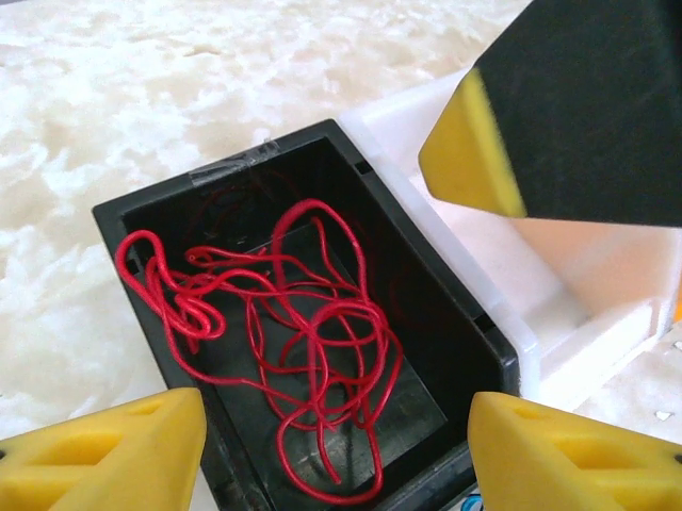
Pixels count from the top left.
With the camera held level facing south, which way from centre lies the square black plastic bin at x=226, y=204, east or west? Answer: east
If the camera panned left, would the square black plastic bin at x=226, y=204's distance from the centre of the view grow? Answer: no
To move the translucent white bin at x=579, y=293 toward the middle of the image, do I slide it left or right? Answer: left
